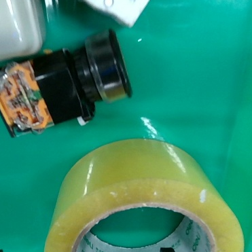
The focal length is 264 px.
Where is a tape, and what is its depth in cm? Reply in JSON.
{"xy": [142, 226], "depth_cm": 19.6}
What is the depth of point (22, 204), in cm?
18.5
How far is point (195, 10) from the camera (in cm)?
13.4
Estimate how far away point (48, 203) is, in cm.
18.5
